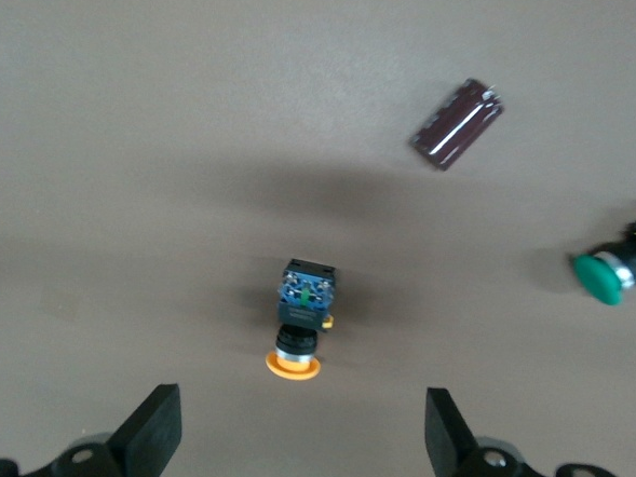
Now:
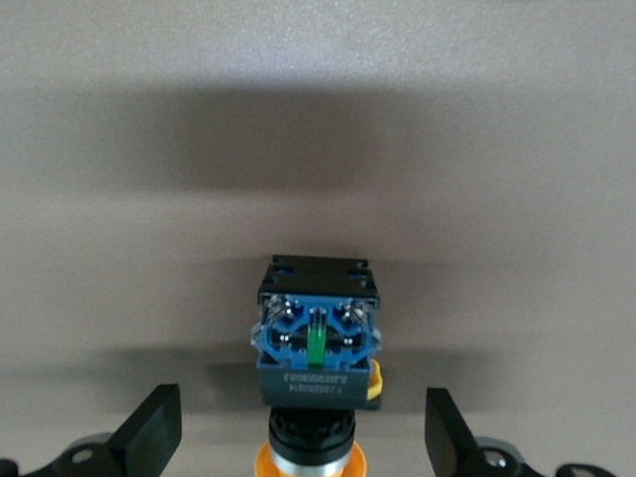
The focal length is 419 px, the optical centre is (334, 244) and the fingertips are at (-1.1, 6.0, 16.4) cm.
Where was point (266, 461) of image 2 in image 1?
[272, 355]
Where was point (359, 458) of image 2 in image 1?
[316, 361]
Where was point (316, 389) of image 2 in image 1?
[301, 317]
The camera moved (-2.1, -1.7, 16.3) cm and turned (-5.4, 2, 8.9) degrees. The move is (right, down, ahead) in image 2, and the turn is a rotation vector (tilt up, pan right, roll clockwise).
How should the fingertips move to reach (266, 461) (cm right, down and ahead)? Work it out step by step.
In image 1: (272, 355)
Lens distortion: small
Corrected for the turn = (272, 355) rotated by (5.4, -2, -8.9) degrees = (273, 323)
Disparity in y = 323 - 461 = -138 px
Pixels from centre = 323 - 244 = 79 px
Depth = (focal length * move down - pixels from centre * move ahead) / disparity = (419 * (-1.7) - 79 * 16.3) / (-138) = (-712.3 - 1287.7) / (-138) = -2000 / (-138) = 14.5 cm
Right of the camera = (x - centre x) * depth / focal length = (266 - 334) * 14.5 / 419 = -2.4 cm
Down from the camera = (y - centre y) * depth / focal length = (461 - 244) * 14.5 / 419 = 7.5 cm
Offset = (right, down, depth) - fingertips = (-2.4, 7.5, 14.5) - (-1.1, 6.0, 16.4) = (-1.3, 1.5, -1.9) cm
Between the fingers? maybe
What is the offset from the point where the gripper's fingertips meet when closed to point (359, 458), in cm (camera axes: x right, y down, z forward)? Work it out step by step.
In image 1: (316, 361)
Lens distortion: small
Corrected for the turn = (316, 361) rotated by (5.4, -2, -8.9) degrees = (317, 322)
Disparity in y = 322 - 458 = -136 px
Pixels from centre = 322 - 244 = 78 px
Depth = (focal length * move down - pixels from centre * move ahead) / disparity = (419 * (-1.7) - 78 * 16.3) / (-136) = (-712.3 - 1271.4) / (-136) = -1983.7 / (-136) = 14.6 cm
Right of the camera = (x - centre x) * depth / focal length = (359 - 334) * 14.6 / 419 = 0.9 cm
Down from the camera = (y - centre y) * depth / focal length = (458 - 244) * 14.6 / 419 = 7.5 cm
Offset = (right, down, depth) - fingertips = (0.9, 7.5, 14.6) - (-1.1, 6.0, 16.4) = (2.0, 1.5, -1.8) cm
Between the fingers? maybe
